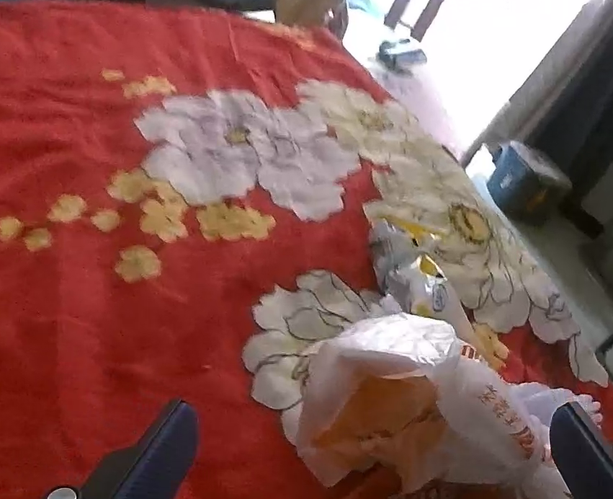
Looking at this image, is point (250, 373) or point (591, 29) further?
point (591, 29)

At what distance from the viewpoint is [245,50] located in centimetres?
44.3

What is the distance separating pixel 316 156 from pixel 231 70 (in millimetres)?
149

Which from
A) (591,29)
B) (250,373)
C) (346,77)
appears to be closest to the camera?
(250,373)

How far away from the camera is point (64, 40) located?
0.35m

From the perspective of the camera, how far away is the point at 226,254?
0.23m

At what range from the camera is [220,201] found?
0.25 m

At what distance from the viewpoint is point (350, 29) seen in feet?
4.22

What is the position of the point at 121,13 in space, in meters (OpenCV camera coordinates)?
(-0.227, -0.278, 0.437)

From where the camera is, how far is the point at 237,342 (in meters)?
0.19

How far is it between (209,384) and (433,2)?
2.43m

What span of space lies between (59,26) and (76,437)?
0.42 meters

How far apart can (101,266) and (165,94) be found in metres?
0.18

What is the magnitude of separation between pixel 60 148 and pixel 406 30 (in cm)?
238.7

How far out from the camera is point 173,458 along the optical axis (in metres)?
0.09

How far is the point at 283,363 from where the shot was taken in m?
0.19

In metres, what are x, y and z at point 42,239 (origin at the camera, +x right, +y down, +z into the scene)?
(-0.131, -0.007, 0.190)

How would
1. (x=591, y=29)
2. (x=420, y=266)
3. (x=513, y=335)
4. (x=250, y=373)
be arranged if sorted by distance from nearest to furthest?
(x=250, y=373), (x=420, y=266), (x=513, y=335), (x=591, y=29)

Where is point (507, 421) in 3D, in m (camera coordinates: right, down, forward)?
(0.061, 0.053, 0.120)

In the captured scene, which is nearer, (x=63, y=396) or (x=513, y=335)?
(x=63, y=396)

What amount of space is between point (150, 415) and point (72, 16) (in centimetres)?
45.4

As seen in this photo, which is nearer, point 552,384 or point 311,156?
point 552,384

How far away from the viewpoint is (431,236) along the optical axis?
0.29m
